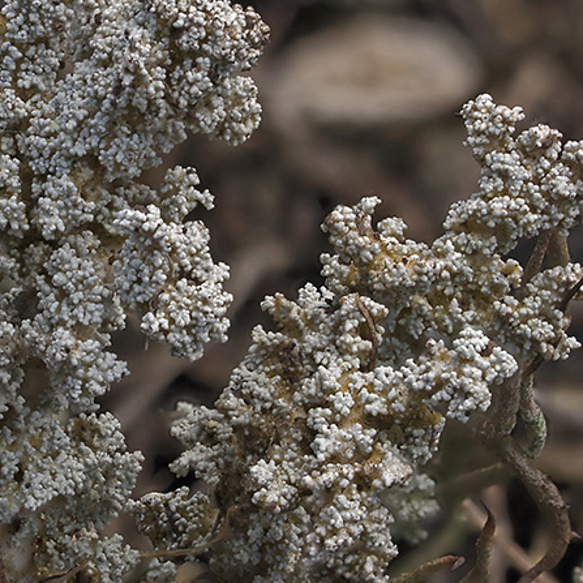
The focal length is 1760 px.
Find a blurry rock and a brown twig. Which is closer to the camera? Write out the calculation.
Blurry rock: at (374, 74), depth ≈ 10.6 cm
Brown twig: at (468, 577), depth ≈ 7.1 cm
Depths: 7.1 < 10.6
Answer: brown twig
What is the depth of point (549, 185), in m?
0.063
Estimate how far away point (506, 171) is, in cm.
6.4
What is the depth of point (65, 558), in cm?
6.6
